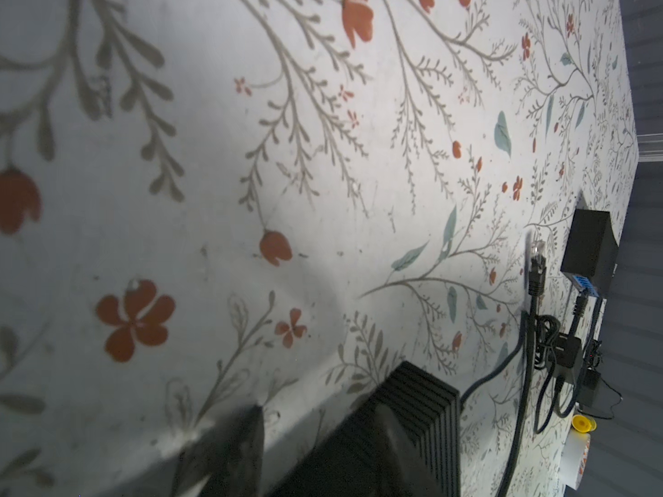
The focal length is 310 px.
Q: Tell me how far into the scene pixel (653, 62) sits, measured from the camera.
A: That's 46.4 centimetres.
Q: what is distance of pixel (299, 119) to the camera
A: It's roughly 9.1 centimetres from the lens.
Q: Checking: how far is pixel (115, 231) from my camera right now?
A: It's roughly 6.3 centimetres from the lens.
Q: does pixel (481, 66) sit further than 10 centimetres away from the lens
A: Yes.
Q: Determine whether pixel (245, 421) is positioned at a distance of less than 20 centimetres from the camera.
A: Yes.
